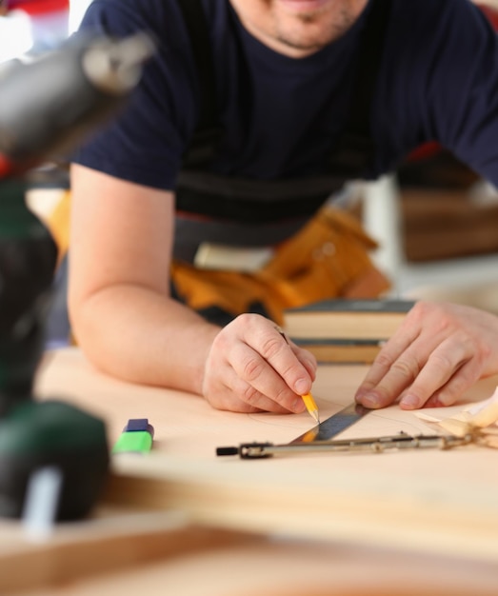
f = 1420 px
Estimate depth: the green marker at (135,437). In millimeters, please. The camera is 1150 mm from the green marker at (135,437).
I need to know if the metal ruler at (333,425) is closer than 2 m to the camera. yes
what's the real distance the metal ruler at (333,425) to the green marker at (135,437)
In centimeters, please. About 18.2 cm apart.
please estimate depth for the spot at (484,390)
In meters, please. The depth is 1.384 m.
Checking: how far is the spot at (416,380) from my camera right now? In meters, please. About 1.305 m.
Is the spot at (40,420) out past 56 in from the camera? no
